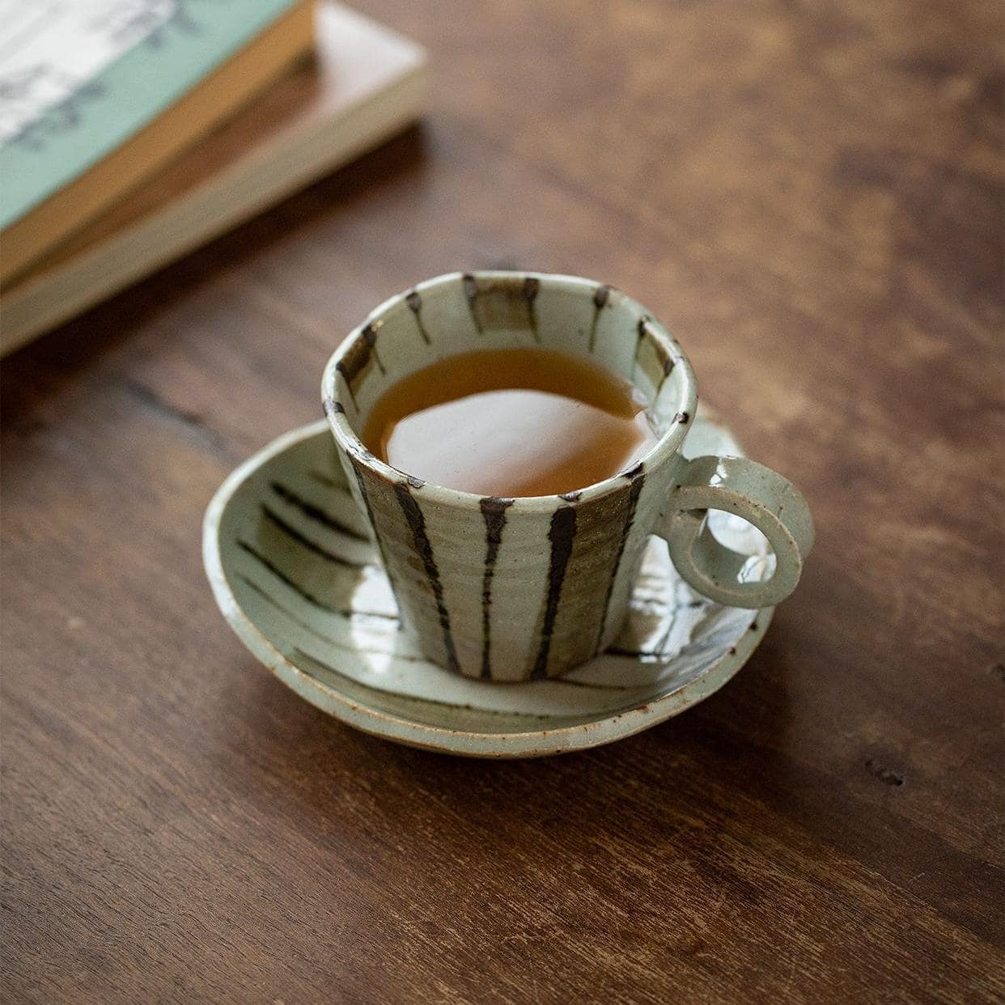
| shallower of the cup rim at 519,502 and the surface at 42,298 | the cup rim at 519,502 |
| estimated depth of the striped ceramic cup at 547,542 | 0.381 metres |
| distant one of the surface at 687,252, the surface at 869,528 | the surface at 687,252 |
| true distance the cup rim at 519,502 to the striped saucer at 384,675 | 0.074 metres |
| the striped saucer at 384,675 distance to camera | 0.425 metres |
